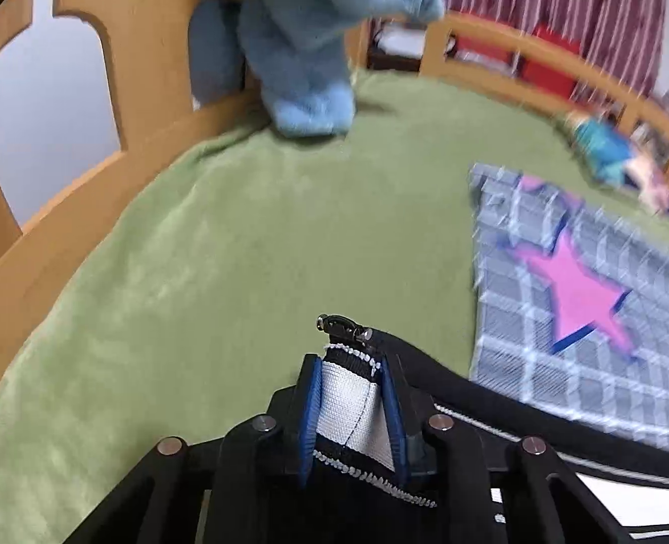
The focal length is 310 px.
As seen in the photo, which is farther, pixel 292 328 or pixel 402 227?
pixel 402 227

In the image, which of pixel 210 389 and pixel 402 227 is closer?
pixel 210 389

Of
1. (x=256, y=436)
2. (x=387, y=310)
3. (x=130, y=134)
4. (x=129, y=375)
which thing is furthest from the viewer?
(x=130, y=134)

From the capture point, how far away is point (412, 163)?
1.237 feet

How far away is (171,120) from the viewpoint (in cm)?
30.0

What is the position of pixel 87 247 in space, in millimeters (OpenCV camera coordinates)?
(-233, -25, 224)

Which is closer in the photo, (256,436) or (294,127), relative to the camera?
(256,436)

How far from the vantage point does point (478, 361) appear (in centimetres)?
18.1

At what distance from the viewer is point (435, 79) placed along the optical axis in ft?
2.431

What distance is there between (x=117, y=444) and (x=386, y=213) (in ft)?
0.934

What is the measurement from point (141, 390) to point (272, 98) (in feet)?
1.254

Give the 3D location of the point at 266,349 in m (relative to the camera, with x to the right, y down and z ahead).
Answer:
(-0.042, 0.046, 0.182)

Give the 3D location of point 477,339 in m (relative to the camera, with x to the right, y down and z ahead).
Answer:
(0.096, 0.045, 0.192)

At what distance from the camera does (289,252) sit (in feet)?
0.799

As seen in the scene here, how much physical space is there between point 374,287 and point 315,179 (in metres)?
0.158

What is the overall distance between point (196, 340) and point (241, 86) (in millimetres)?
416

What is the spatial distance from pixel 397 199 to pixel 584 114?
77.5 centimetres

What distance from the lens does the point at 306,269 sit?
23.2 centimetres

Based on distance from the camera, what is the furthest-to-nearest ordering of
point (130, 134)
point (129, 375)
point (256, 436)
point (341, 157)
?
1. point (341, 157)
2. point (130, 134)
3. point (129, 375)
4. point (256, 436)

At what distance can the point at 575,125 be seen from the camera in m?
0.545

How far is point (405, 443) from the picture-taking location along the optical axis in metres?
0.067

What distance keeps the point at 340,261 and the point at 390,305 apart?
5.4 cm

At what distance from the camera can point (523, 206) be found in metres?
0.294
